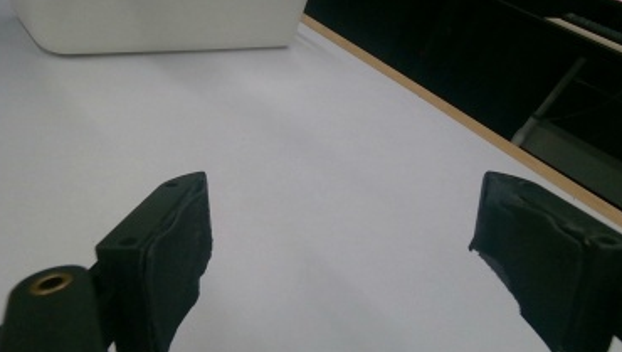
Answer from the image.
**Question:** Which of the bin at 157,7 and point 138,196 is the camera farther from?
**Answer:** bin at 157,7

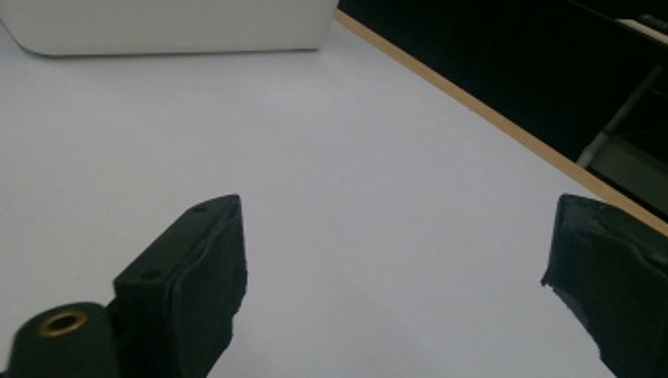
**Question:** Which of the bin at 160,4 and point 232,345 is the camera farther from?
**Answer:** bin at 160,4

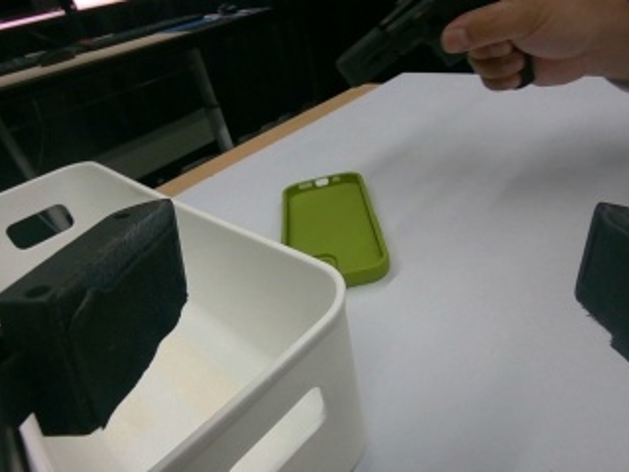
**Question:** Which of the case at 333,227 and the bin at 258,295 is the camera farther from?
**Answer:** case

